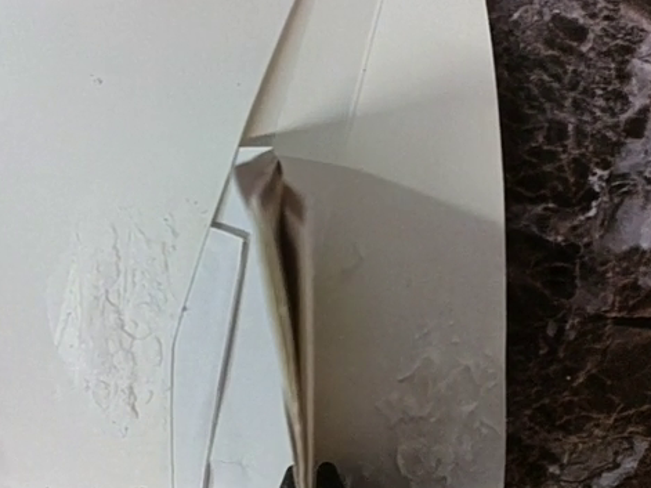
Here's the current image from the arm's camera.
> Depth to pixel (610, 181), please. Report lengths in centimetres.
About 7.7 centimetres.
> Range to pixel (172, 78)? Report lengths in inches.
About 4.0 inches.
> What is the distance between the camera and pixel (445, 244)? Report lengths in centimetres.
About 9.0 centimetres.
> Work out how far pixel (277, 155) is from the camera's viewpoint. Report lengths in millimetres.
About 98 millimetres.
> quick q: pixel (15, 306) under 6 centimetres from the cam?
No.
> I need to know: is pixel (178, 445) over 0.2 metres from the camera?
No.
